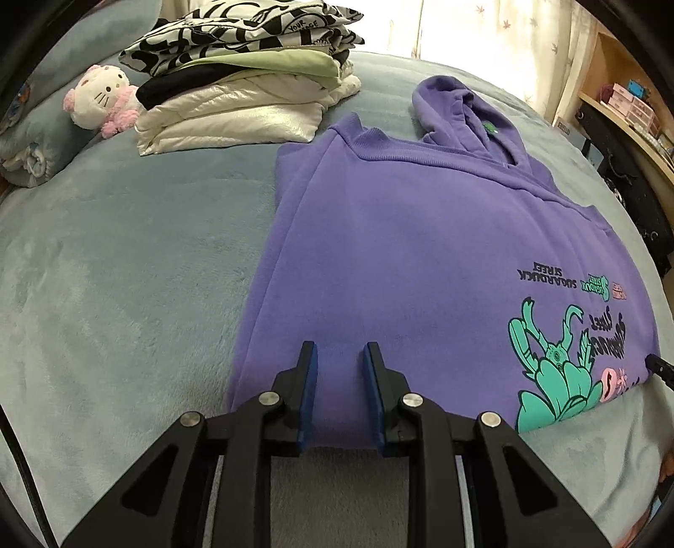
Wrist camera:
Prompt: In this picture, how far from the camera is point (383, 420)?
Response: Approximately 2.8 inches

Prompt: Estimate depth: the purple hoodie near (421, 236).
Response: Approximately 6.1 inches

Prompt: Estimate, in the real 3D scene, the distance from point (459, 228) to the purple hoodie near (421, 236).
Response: Approximately 1.3 inches

